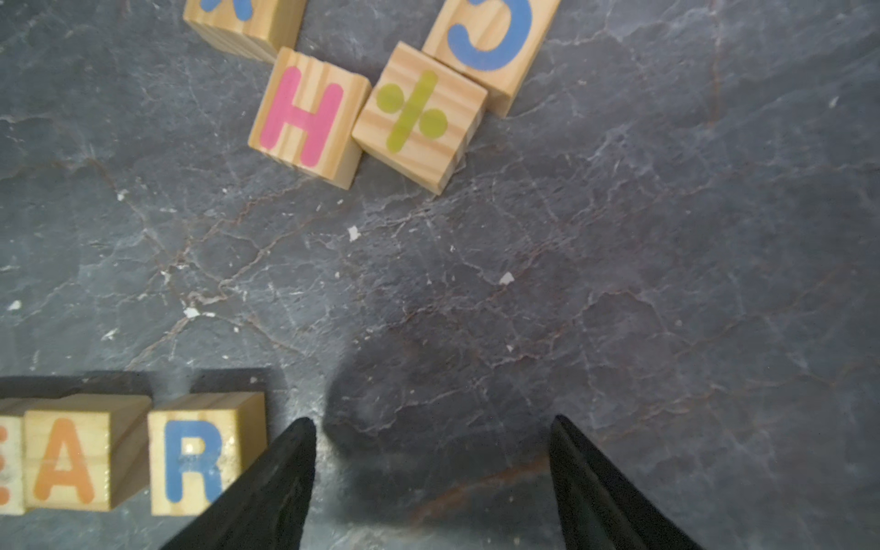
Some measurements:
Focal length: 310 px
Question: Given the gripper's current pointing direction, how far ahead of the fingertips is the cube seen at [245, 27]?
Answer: 5 centimetres

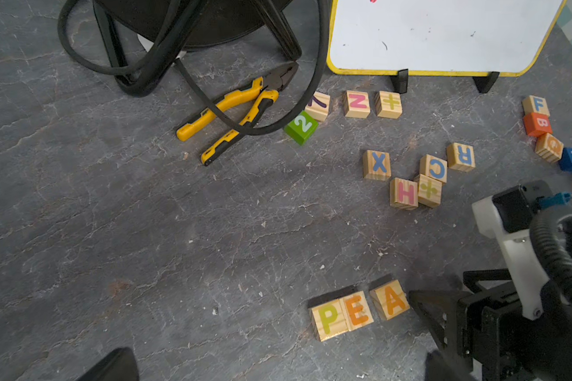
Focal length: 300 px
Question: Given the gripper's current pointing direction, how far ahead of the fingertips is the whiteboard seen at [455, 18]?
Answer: 37 centimetres

